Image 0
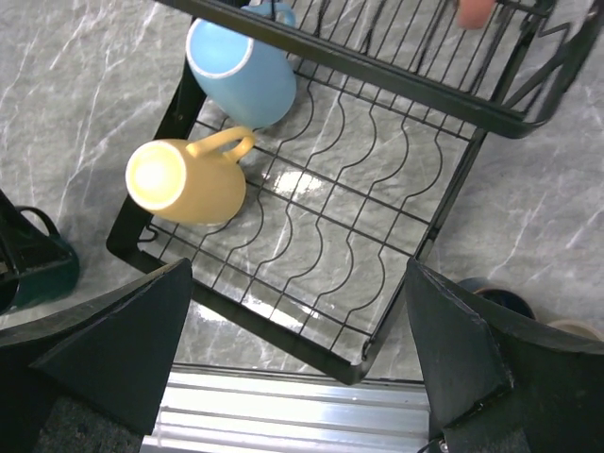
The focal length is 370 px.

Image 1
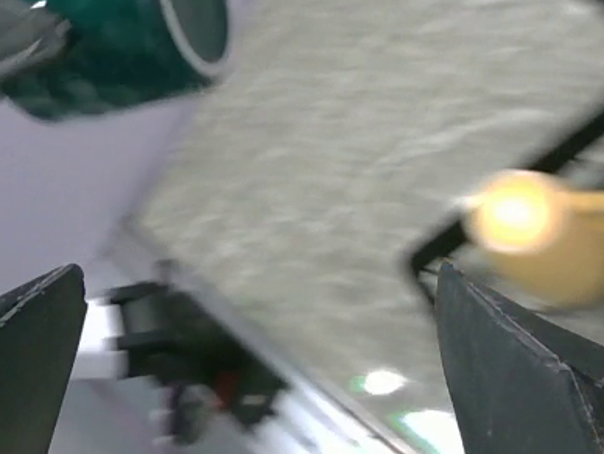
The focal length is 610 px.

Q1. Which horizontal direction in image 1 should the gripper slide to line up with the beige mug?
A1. right

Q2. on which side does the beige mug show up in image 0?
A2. left

